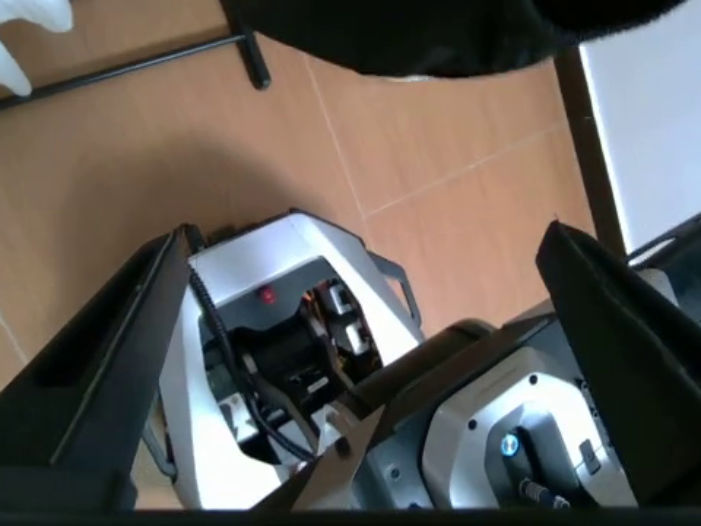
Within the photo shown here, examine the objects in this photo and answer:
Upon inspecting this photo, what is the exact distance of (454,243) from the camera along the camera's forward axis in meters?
1.377

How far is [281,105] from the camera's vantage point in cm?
112.6

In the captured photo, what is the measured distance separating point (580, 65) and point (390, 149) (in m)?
0.686

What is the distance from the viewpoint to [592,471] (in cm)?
37.3

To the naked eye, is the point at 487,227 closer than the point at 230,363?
No

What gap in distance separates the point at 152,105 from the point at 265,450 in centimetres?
76.3

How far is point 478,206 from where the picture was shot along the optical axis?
140.7 cm

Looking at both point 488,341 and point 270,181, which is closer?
point 488,341

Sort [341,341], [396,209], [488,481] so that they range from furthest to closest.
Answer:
[396,209], [341,341], [488,481]

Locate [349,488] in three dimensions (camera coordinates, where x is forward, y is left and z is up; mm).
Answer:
(285, 1, -134)

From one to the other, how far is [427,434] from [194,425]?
631mm

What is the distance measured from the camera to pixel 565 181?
5.104ft

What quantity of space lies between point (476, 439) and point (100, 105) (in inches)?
38.40

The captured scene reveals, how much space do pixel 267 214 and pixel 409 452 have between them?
2.884ft

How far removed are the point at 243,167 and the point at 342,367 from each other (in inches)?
19.84

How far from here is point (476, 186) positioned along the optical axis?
140.0 cm

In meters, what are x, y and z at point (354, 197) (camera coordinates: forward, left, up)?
(1.228, -0.008, 0.167)

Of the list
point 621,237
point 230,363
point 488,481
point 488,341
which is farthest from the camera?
point 621,237

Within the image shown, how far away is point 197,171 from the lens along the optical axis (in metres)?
1.055

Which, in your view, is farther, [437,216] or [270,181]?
[437,216]

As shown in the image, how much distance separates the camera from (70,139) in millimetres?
940

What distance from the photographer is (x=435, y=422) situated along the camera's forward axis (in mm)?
331

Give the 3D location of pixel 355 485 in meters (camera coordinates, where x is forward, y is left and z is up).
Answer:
(0.291, -0.003, -0.135)
